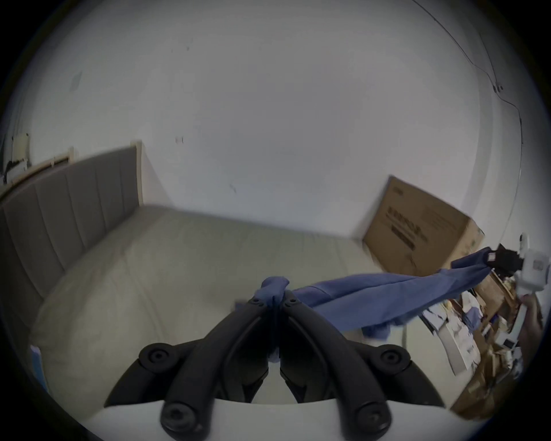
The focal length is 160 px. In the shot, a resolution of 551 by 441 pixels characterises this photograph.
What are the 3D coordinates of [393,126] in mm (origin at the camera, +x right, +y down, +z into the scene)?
(712, -574, 712)

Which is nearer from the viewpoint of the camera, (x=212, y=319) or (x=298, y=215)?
(x=212, y=319)

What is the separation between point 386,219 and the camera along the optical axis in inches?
33.75

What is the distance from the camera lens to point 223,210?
0.884 metres

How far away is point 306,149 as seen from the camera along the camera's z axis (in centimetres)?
76.8

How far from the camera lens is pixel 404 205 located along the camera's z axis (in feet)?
2.383

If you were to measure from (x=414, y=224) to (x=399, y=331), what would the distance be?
52.3cm

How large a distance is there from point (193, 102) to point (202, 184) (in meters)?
0.444

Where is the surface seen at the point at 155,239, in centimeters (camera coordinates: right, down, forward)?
(-50.9, 7.7, 57.0)

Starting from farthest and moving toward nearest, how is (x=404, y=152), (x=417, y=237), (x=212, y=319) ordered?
(x=404, y=152), (x=417, y=237), (x=212, y=319)

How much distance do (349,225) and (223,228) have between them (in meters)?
0.778

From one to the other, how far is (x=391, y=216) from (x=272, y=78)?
3.257ft

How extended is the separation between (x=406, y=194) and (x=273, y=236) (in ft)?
2.567

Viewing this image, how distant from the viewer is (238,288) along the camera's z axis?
47.8cm

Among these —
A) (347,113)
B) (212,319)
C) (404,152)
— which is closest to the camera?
(212,319)

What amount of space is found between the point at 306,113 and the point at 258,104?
0.236m

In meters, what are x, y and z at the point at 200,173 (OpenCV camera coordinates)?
(-0.397, -0.249, 0.775)

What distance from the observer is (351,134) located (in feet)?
2.420

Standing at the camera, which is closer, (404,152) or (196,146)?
(196,146)

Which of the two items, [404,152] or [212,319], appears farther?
[404,152]

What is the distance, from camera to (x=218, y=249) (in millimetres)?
631

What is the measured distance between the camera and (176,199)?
32.43 inches

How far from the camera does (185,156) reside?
0.723m
